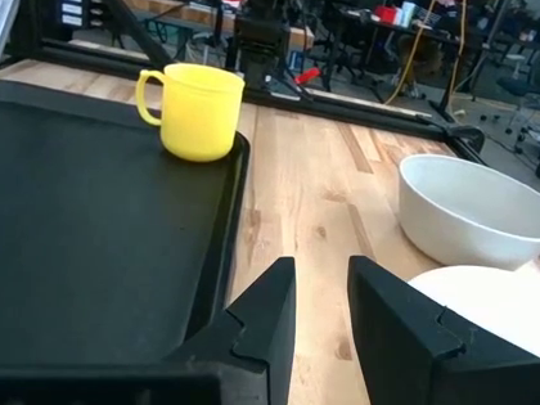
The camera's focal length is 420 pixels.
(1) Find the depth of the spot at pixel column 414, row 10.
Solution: 156.1 inches
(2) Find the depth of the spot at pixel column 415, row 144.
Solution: 27.9 inches
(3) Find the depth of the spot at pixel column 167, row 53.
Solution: 27.4 inches
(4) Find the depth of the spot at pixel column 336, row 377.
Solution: 10.4 inches
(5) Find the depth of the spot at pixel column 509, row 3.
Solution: 160.2 inches
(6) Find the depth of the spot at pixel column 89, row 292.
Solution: 11.1 inches
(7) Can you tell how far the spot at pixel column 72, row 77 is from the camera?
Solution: 25.6 inches
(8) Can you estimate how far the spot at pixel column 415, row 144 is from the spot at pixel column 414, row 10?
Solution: 152.0 inches
